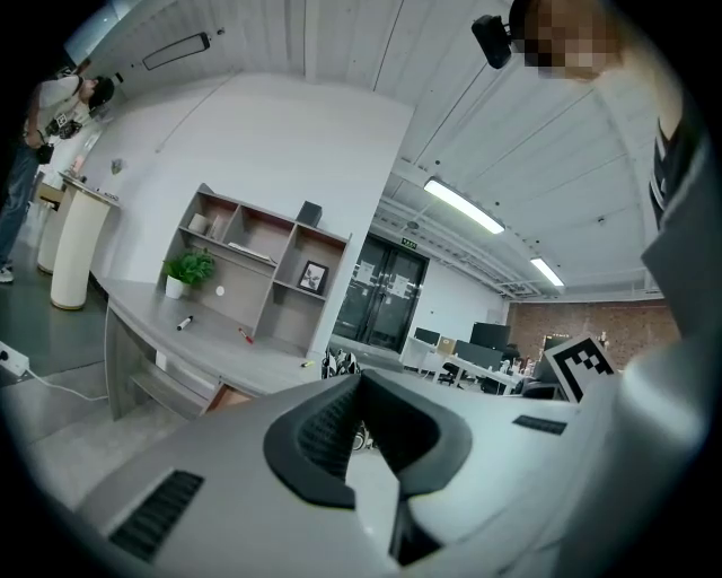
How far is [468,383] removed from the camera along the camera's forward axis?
307.5cm

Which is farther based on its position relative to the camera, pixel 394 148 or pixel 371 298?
pixel 371 298

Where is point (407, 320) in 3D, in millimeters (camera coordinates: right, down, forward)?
(1123, 786, 3708)

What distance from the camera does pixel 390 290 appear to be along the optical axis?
12.148ft

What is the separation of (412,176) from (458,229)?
1.462 m

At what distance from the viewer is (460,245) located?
2.958 meters

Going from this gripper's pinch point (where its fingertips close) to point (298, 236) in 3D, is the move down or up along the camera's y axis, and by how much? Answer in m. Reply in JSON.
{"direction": "up", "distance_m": 0.302}

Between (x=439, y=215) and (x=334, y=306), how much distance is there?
261.2 cm

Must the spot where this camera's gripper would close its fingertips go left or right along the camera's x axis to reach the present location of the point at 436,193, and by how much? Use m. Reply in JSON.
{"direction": "right", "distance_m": 0.857}

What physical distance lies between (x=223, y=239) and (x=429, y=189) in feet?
6.248

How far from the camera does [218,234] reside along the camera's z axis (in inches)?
29.44

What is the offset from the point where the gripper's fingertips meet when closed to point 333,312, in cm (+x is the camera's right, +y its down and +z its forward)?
(-13.4, 8.4, 74.4)

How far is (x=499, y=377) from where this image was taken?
4.529 ft

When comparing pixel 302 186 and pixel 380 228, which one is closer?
pixel 302 186

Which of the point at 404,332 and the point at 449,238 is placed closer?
the point at 449,238

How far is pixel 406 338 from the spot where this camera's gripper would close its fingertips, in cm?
384.3

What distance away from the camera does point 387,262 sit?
3730mm

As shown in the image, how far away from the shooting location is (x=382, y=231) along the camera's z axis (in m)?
3.535

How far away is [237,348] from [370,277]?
10.604 feet

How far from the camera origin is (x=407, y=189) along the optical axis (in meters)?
2.302

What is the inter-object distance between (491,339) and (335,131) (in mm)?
2780

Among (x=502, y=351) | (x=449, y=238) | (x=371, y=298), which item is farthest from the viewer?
(x=371, y=298)

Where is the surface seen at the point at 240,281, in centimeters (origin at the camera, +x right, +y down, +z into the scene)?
(-60.8, -1.9, 78.2)

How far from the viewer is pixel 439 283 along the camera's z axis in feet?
12.653

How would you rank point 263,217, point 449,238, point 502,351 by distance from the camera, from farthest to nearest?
1. point 449,238
2. point 502,351
3. point 263,217

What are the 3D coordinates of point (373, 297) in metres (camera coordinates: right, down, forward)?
(0.342, 0.261, 3.622)

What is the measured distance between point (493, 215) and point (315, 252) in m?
2.701
